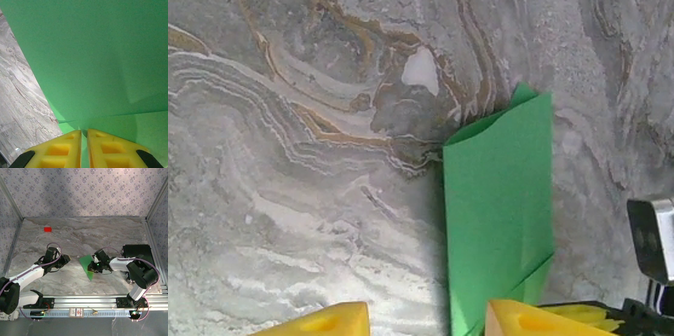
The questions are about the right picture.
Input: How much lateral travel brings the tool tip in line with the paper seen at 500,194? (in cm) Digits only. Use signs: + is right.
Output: +3.8
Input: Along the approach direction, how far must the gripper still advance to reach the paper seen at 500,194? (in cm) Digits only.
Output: 13.4
